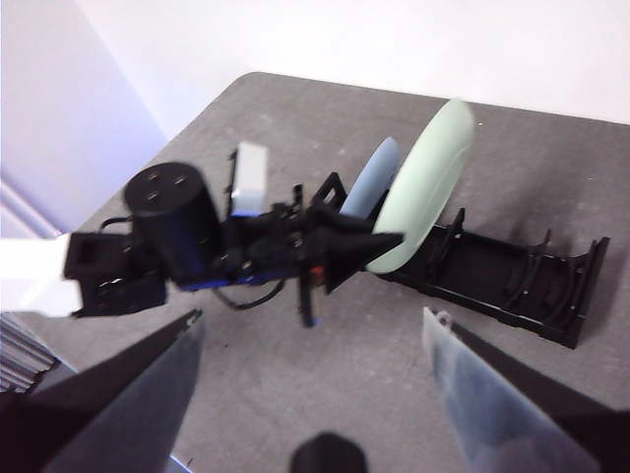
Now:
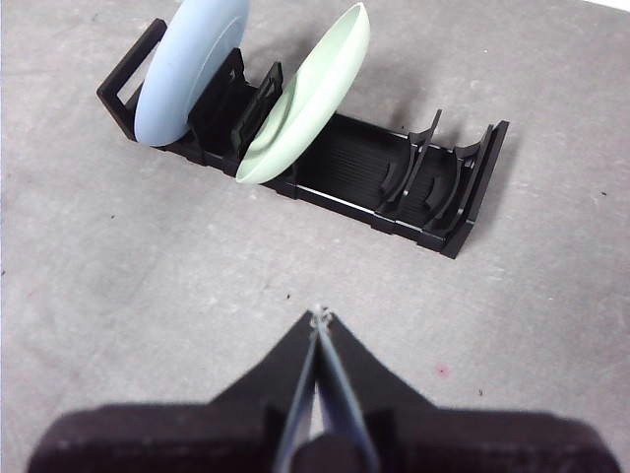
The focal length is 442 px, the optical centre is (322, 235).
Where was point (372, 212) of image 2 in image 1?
[498, 308]
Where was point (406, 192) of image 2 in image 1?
[526, 292]
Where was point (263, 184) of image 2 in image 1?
[407, 284]
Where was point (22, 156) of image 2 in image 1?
hidden
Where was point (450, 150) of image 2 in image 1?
[563, 259]
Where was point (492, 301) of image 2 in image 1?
[610, 386]
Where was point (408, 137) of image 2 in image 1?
[525, 249]
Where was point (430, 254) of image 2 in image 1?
[552, 345]
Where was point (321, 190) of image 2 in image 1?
[454, 290]
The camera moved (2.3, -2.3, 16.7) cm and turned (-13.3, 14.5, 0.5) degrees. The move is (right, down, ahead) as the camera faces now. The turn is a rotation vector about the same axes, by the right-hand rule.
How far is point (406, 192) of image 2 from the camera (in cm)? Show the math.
Match in image 1: (526, 292)
Lens distortion: small
Without the rotation = (526, 292) rotated by (13.3, -14.5, -0.5) degrees = (401, 187)
Parallax in x = 401 - 406 = -5 px, too small to triangulate
Depth by eye ≈ 43.4 cm
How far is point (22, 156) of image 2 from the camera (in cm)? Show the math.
Match in image 1: hidden, so can't triangulate
Depth by eye ≈ 52.6 cm
